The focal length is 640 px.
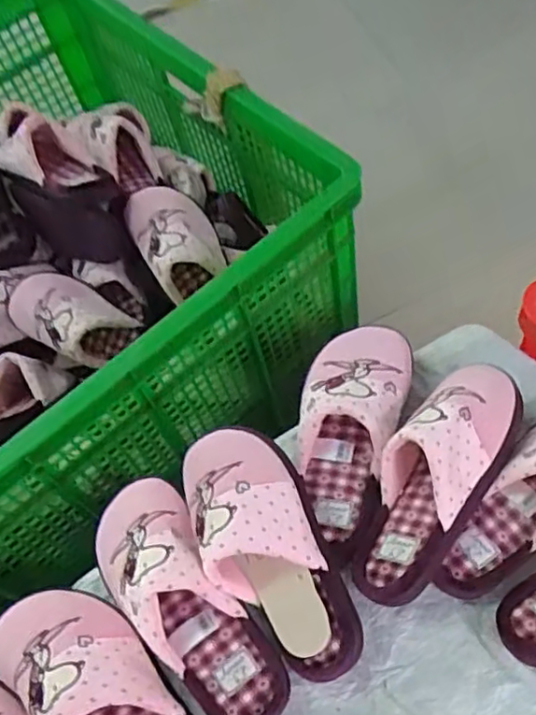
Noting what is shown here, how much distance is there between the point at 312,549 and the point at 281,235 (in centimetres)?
40.5

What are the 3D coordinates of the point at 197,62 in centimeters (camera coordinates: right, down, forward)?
(-7.9, -35.6, 93.0)

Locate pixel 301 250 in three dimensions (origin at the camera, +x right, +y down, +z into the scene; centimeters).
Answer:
(4.4, -11.8, 80.5)

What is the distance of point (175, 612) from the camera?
532 mm

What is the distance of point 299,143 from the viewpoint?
867 millimetres

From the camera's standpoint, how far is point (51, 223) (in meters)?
0.957

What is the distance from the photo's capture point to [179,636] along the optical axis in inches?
20.24

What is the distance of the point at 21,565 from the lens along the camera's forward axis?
0.789 metres

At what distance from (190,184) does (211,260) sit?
164 mm

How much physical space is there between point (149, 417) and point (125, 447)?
47 mm

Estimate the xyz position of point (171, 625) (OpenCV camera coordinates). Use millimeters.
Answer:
(-84, 230, 527)

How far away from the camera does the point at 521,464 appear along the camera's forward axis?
1.683 feet

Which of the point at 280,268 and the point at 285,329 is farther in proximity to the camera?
the point at 285,329

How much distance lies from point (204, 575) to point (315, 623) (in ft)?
0.322

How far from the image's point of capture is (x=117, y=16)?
0.995 m

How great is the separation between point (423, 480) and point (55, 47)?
91.7cm

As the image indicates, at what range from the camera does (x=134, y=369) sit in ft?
2.368

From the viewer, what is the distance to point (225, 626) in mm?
513

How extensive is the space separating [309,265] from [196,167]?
317 millimetres

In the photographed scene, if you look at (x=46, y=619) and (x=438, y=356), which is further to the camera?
(x=438, y=356)

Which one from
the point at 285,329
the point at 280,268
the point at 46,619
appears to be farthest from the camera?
the point at 285,329

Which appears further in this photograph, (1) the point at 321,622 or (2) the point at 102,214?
(2) the point at 102,214

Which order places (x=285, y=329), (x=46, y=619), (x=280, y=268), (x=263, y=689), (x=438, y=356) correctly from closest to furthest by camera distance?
(x=263, y=689) < (x=46, y=619) < (x=438, y=356) < (x=280, y=268) < (x=285, y=329)
